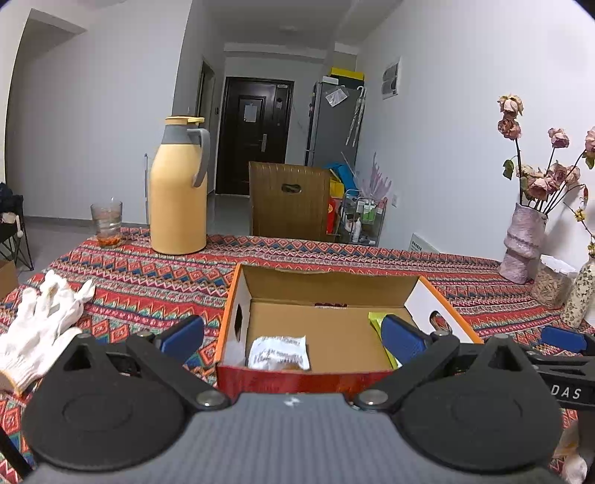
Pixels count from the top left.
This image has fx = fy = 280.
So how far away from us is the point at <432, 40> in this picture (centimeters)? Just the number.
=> 127
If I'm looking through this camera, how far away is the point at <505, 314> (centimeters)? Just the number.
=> 48
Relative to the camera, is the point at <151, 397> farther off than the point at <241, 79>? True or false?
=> False.
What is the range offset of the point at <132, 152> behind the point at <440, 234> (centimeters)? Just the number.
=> 102
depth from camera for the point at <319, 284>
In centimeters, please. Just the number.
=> 46
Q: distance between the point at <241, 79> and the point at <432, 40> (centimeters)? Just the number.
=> 364
